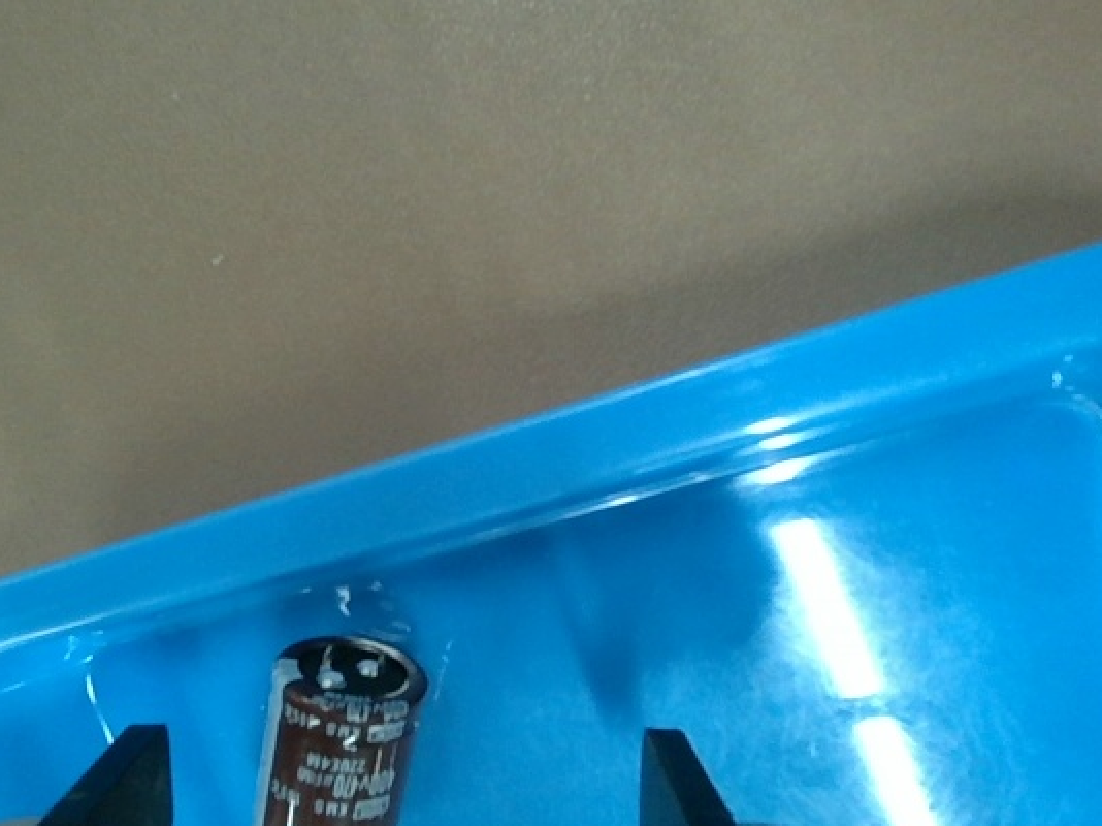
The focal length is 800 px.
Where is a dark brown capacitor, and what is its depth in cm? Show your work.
Position in the image: (347, 692)
Opposite edges: (262, 765), (403, 786)
Apparent size = sqrt((403 - 262)^2 + (786 - 765)^2) = 143 px
True size ≈ 2.7 cm
Depth = focal length * true size / apparent size = 800 * 2.7 / 143 = 15.1 cm
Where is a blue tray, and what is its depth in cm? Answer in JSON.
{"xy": [818, 552], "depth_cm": 14.8}
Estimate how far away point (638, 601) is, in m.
0.156
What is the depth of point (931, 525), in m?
0.144
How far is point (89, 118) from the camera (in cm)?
16.1
